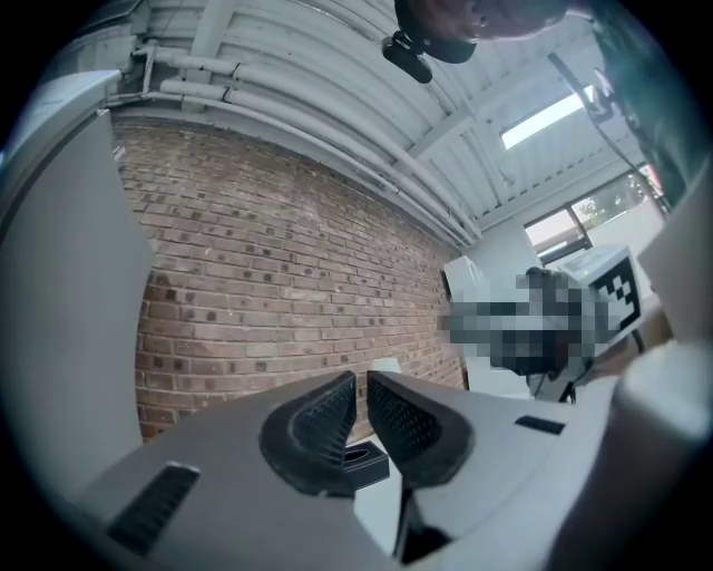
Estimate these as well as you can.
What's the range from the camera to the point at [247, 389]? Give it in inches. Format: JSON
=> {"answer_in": 18.8}
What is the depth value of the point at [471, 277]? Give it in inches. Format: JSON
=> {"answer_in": 58.2}
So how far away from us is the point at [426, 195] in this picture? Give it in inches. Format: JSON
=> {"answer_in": 60.8}
